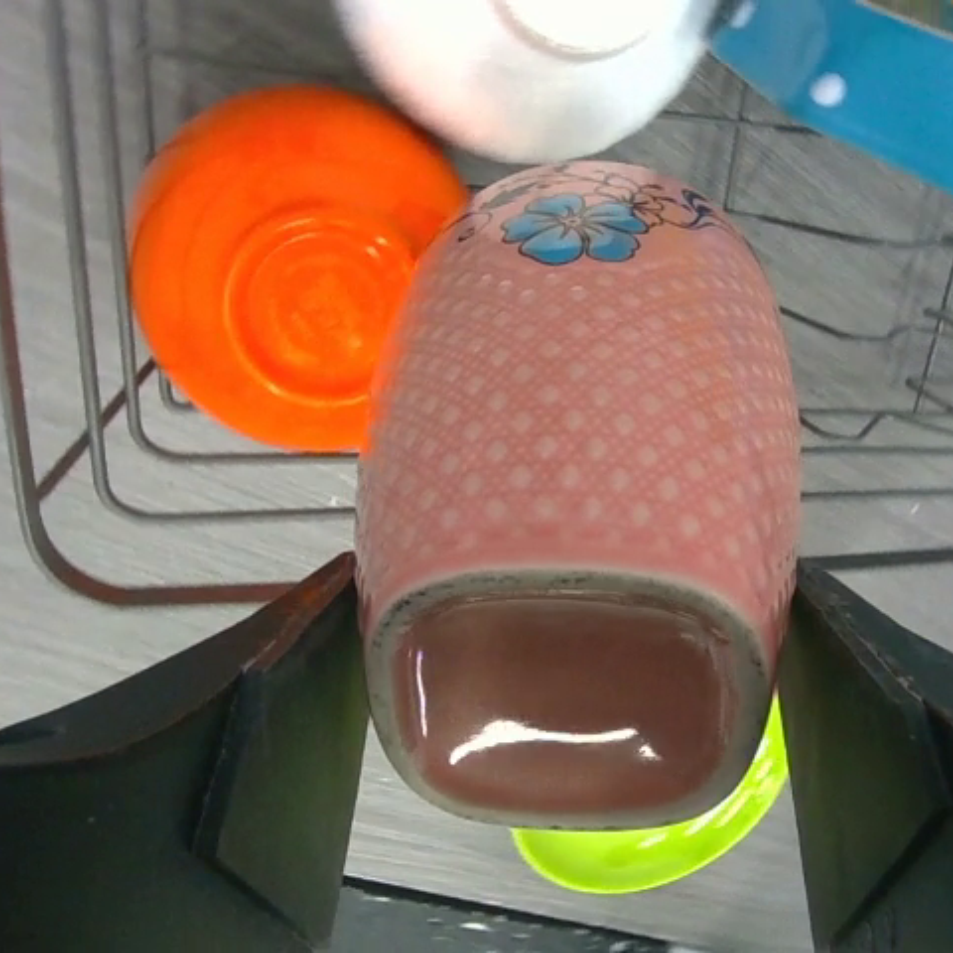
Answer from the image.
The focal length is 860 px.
How far does the salmon-pink mug extend at its longest in centimetres? Format: JSON
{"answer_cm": 11.3}
How wide should I open the fingers to get around the salmon-pink mug in centimetres? Format: JSON
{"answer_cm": 6.2}
For my depth test, please say which of the orange bowl and the salmon-pink mug is the farther object. Format: JSON
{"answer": "orange bowl"}
